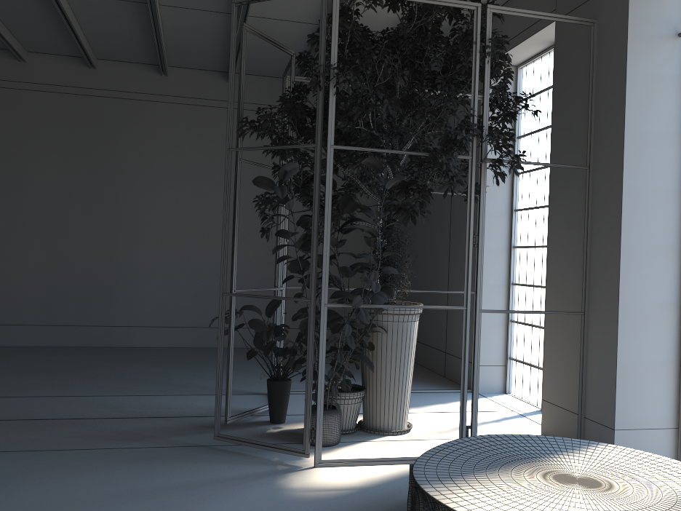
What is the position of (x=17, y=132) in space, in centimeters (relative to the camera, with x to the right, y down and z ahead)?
(-473, -181, 949)

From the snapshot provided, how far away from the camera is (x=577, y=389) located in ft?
16.7

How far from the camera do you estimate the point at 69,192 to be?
9649 millimetres

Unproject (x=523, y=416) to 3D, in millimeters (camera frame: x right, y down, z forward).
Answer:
(1788, 1568, 6296)

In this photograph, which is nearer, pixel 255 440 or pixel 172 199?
pixel 255 440

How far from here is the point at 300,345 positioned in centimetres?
490

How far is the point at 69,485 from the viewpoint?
4.01 metres

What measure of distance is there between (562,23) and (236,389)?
484cm

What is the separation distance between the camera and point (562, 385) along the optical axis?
5.30 m

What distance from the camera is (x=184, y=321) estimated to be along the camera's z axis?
10022 mm

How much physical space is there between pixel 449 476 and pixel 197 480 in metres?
1.74

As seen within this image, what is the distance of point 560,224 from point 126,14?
573cm

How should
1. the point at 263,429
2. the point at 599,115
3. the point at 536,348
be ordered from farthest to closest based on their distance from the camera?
the point at 536,348, the point at 263,429, the point at 599,115

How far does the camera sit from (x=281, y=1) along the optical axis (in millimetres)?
7223

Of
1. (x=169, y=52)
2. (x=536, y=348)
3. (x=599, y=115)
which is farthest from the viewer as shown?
(x=169, y=52)

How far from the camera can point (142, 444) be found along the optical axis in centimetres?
492

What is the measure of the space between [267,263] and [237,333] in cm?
119

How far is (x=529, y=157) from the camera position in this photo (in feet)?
23.3

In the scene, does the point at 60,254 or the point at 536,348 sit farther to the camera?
the point at 60,254

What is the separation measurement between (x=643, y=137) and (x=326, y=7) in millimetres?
2476

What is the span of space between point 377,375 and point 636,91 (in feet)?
9.76

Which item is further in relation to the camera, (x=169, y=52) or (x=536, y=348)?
(x=169, y=52)

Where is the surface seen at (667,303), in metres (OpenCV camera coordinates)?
(2.40, 0.36, 4.72)
